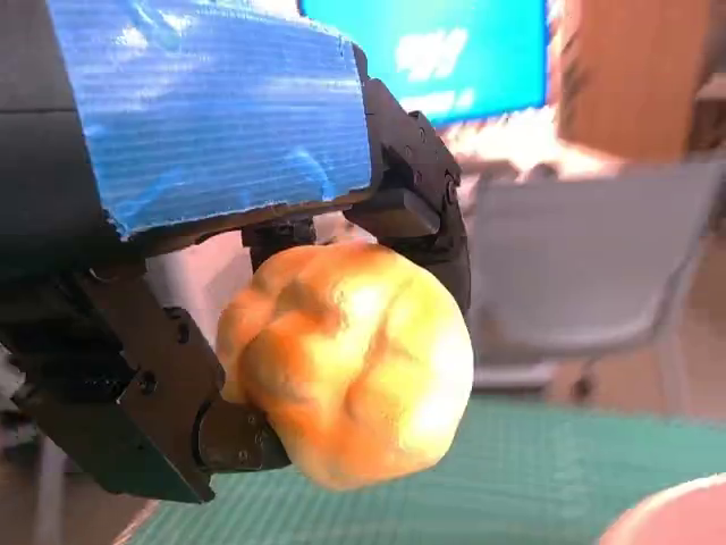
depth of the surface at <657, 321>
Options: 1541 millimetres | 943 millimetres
943 millimetres
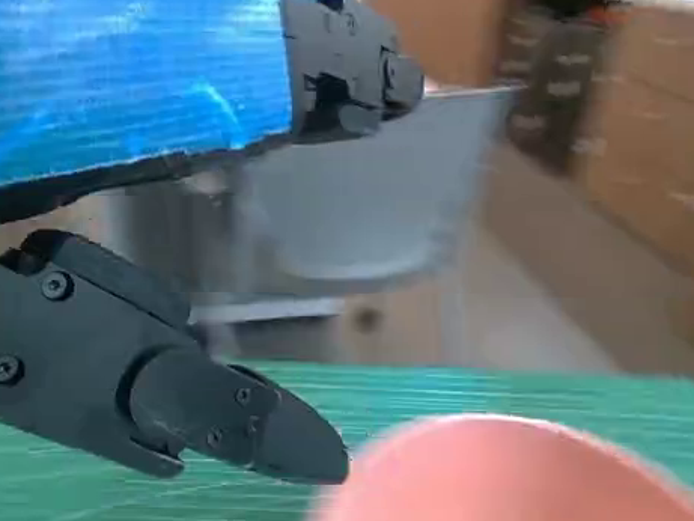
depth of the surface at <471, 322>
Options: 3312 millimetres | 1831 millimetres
1831 millimetres
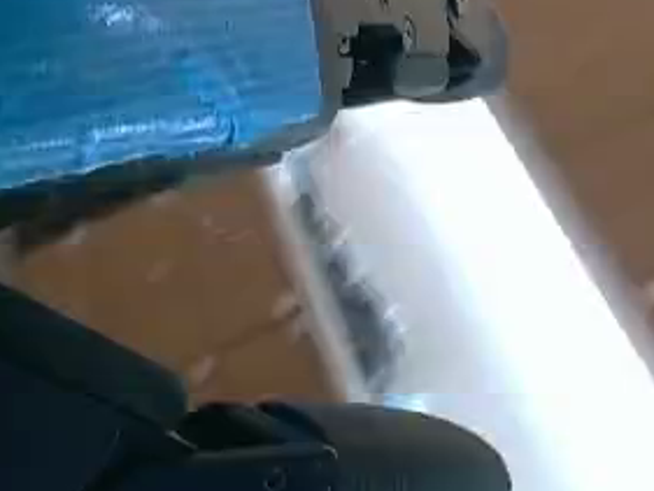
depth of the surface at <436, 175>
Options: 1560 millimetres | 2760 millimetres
2760 millimetres
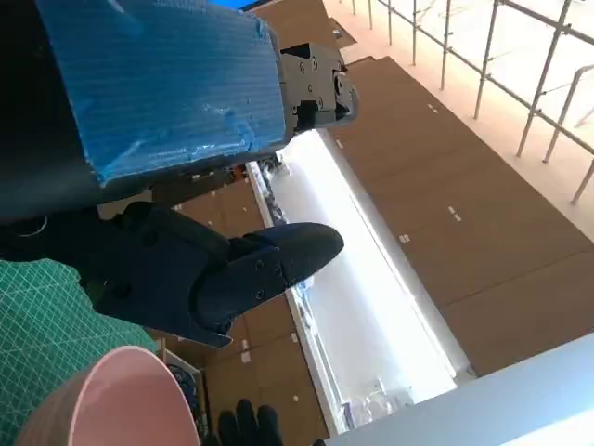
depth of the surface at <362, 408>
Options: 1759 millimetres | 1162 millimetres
1759 millimetres
